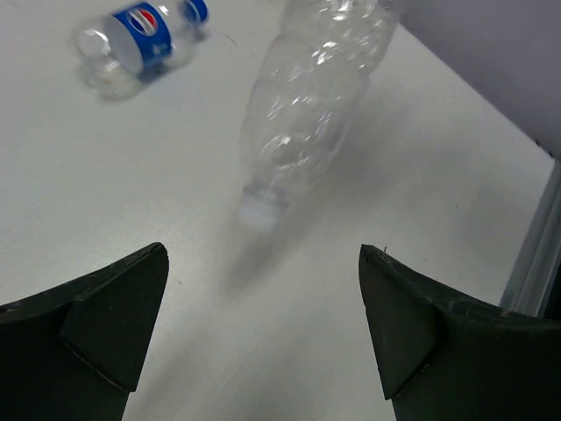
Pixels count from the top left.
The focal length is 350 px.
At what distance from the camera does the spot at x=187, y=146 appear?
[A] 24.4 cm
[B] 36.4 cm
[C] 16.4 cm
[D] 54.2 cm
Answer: [B]
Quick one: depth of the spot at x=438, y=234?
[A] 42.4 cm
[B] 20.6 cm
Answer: [A]
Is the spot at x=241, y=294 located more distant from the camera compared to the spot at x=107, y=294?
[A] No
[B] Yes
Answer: [B]
